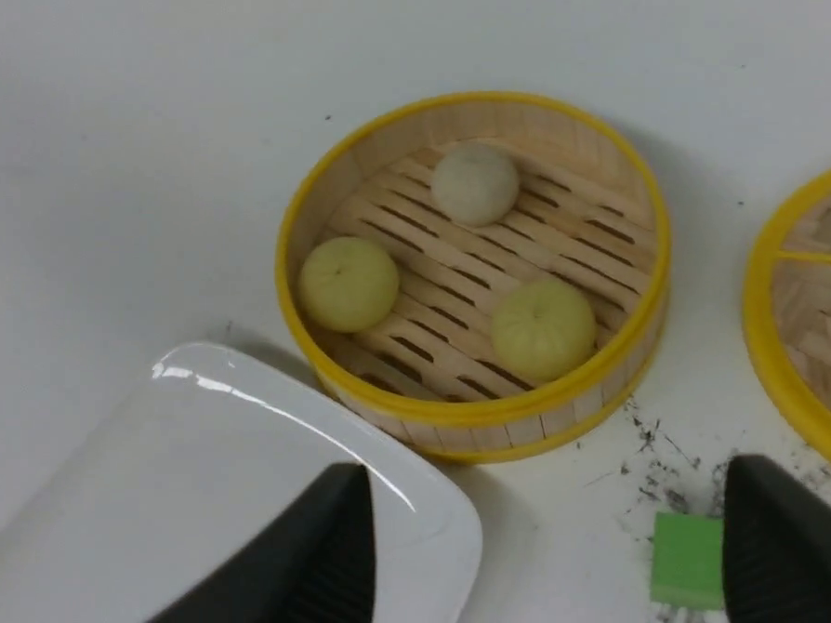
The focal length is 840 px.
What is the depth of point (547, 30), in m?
0.642
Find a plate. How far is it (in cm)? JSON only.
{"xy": [209, 475], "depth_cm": 47.3}
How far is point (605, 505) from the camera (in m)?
0.440
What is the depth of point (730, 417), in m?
0.457
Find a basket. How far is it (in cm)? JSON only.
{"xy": [479, 410], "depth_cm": 40.8}
